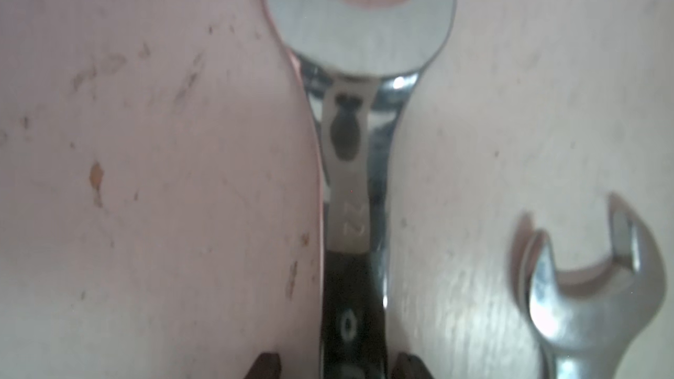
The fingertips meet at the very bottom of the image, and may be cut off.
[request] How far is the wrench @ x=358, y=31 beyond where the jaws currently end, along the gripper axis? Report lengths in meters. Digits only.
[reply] 0.025
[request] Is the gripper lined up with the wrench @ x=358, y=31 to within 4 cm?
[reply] No.
